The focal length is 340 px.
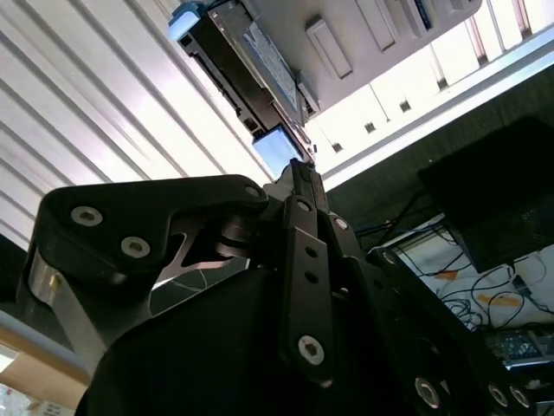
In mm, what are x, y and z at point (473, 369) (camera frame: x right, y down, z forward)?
(49, 41, 84)

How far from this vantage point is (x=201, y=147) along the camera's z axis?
37.4cm

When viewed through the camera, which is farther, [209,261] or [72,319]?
[209,261]

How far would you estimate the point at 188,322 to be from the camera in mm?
68

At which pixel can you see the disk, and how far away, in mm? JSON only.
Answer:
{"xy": [252, 61], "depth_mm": 189}

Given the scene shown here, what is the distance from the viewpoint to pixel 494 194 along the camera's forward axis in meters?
1.031

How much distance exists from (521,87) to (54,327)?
140.5 centimetres

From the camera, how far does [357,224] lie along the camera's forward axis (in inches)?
56.06

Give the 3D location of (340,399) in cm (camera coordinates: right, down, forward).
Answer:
(1.2, 3.7, 6.6)

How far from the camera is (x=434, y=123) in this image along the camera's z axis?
13.98 inches

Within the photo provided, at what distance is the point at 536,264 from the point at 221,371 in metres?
1.730

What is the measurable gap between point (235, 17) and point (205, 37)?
5.3cm

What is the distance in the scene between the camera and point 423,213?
1363 millimetres

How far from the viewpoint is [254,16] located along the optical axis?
27.2 centimetres

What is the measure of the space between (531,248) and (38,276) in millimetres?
1278

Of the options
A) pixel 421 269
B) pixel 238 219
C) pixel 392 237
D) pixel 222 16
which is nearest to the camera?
pixel 238 219

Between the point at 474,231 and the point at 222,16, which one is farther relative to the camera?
the point at 474,231

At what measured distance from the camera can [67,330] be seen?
3.05 inches
